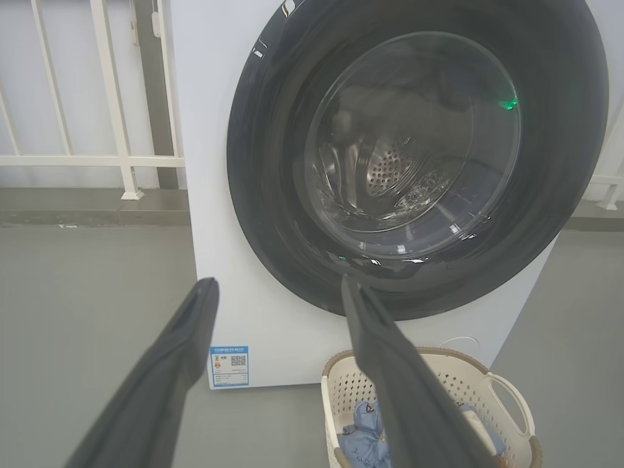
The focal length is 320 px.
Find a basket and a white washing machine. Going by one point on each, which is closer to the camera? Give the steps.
Basket: at (463, 374), depth ~ 56.8 cm
White washing machine: at (394, 119), depth ~ 43.3 cm
Comparison: 43.3 < 56.8
Closer: white washing machine
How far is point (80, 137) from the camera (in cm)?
118.0
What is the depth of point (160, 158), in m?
1.219
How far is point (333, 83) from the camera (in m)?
0.377
